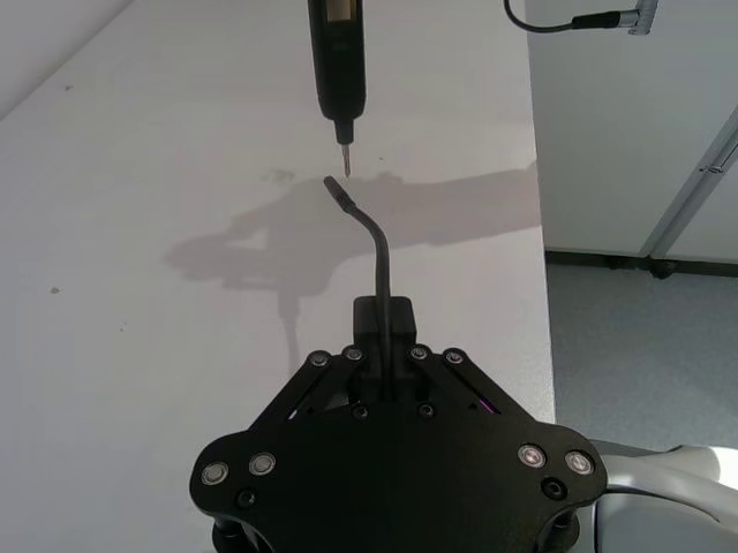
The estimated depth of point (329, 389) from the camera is 13.4 centimetres.
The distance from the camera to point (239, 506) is 9.5 centimetres.
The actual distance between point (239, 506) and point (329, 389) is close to 4.5 centimetres.
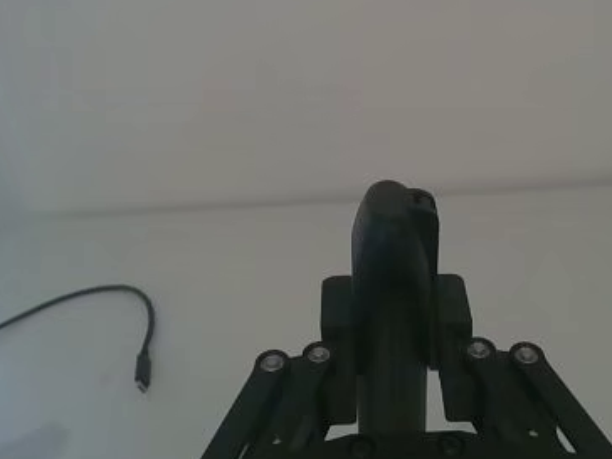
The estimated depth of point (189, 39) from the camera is 67.8 centimetres.
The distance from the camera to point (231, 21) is 64.9 centimetres.
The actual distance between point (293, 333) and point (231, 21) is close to 30.9 centimetres.
